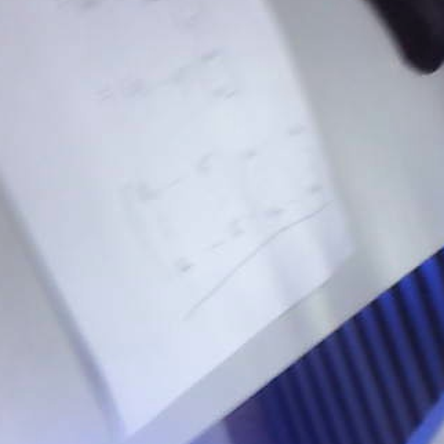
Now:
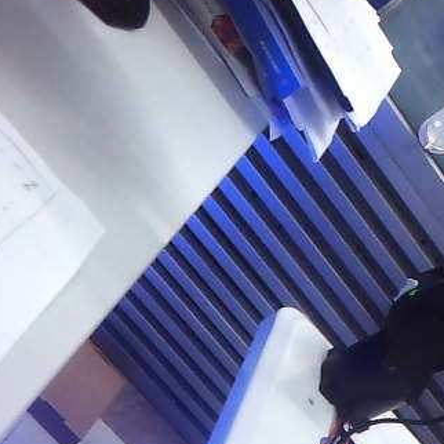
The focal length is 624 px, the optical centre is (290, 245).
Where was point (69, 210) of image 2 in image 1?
[334, 221]
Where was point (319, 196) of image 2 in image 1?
out of view
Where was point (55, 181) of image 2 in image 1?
[331, 191]
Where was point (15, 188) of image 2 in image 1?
[305, 187]
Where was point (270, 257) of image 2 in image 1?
[439, 324]
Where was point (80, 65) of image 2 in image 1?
[374, 93]
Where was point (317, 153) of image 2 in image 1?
out of view
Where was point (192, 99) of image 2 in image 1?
out of view
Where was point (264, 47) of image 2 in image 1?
out of view
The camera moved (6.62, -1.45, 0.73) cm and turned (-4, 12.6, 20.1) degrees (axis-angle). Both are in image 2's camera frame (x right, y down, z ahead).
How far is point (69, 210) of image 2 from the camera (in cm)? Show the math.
Match in image 1: (334, 221)
Lens distortion: small
With the camera's turn undone = (334, 221) rotated by (4, -12.6, -20.1) degrees = (180, 188)
Shift in x = 180 - 69 = 111 px
Pixels from centre = 180 - 290 = -110 px
Depth = (focal length × move right - pixels from centre × move ahead) / shift = (624 × 6.62 - (-110) × 0.73) / 111 = (4130.88 - (-80.3)) / 111 = 4211.18 / 111 = 37.9 cm
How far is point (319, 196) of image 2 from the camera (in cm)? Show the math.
Match in image 1: out of view, so can't triangulate
Estimated depth ≈ 95.8 cm
